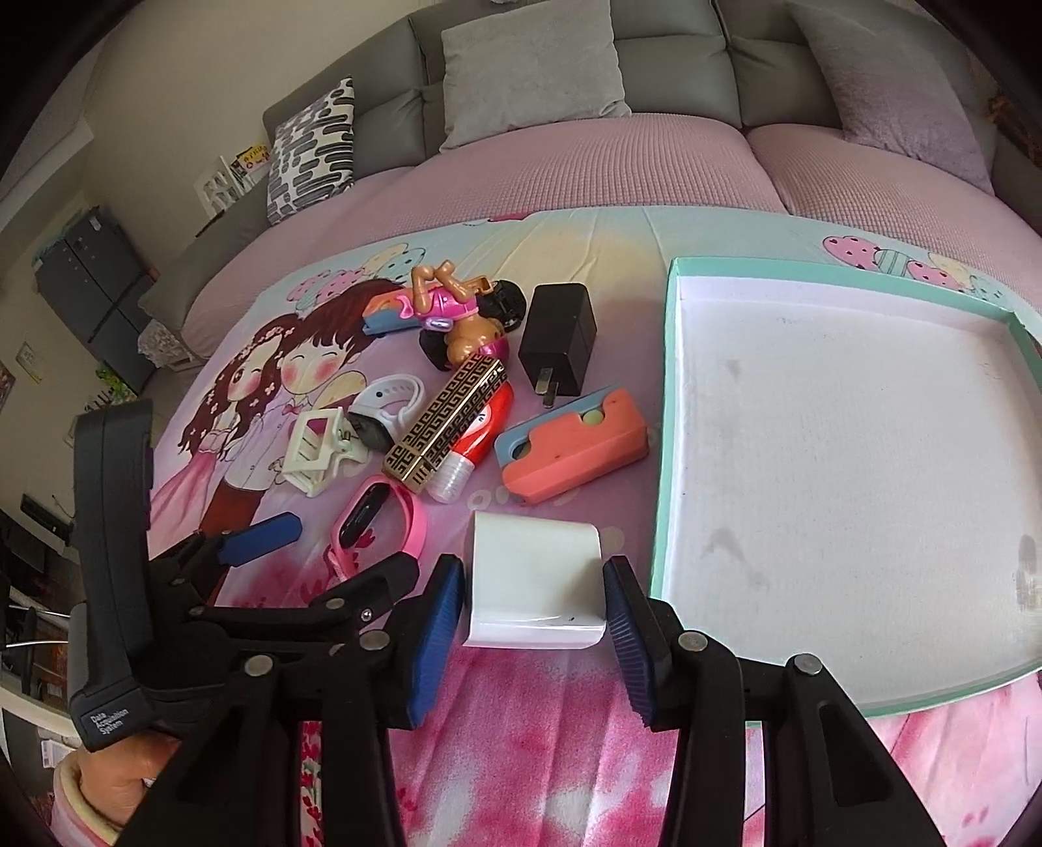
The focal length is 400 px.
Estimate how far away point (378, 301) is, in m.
0.297
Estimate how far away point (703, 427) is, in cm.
17.8
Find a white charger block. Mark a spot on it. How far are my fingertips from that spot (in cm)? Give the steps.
Where the fingertips would meet: at (531, 570), depth ~ 12.9 cm
White charger block: at (535, 580), depth ~ 10.9 cm
Forward = object depth - fingertip depth = 10.9 - 12.9 = -2.0 cm
Right of the fingertips ~ 0.1 cm
Down from the fingertips ~ -0.3 cm
Distance = sqrt(forward**2 + right**2 + down**2) = sqrt((-2.0)**2 + 0.1**2 + (-0.3)**2) = 2.0 cm
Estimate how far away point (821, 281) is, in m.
0.177
